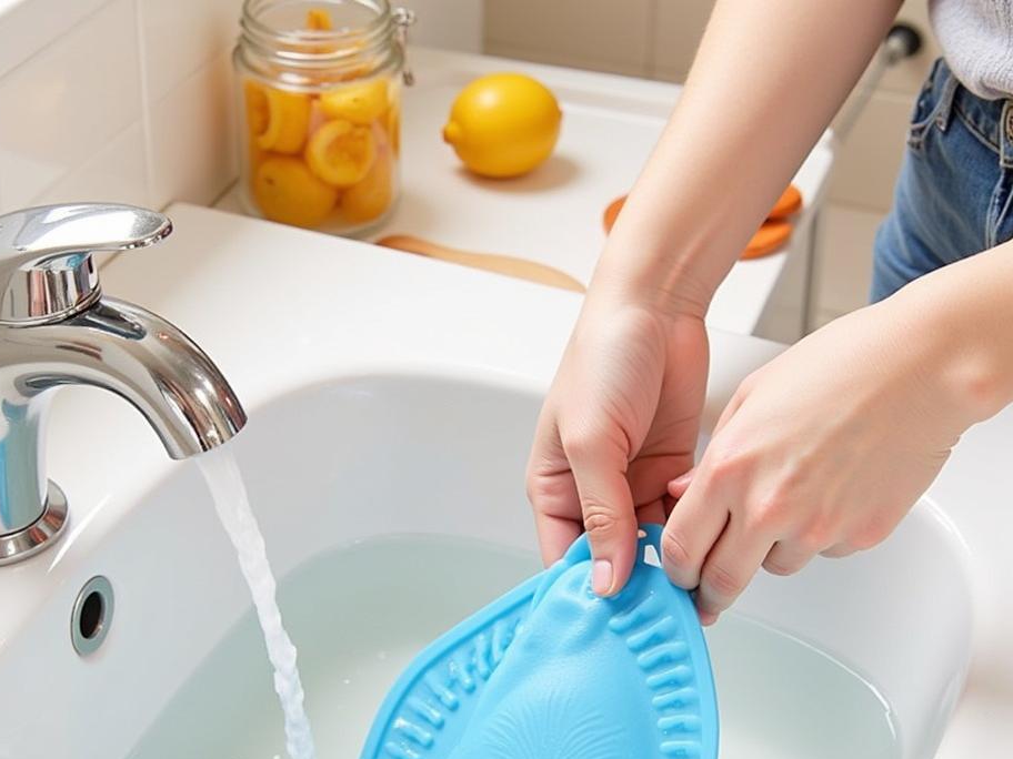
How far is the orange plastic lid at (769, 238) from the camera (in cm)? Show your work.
Edge pixels: (739, 259), (793, 223)
Actual size ≈ 4.2 cm
Apparent size = √((793 - 739)² + (259 - 223)²) = 65 px
Focal length ≈ 1640 px
Depth = focal length × actual size / apparent size = 1640 × 4.2 / 65 = 106.0 cm
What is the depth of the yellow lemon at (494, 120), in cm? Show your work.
Edge pixels: (443, 126), (561, 126)
Actual size ≈ 8.1 cm
Apparent size = 561 - 443 = 118 px
Depth = focal length × actual size / apparent size = 1640 × 8.1 / 118 = 112.6 cm
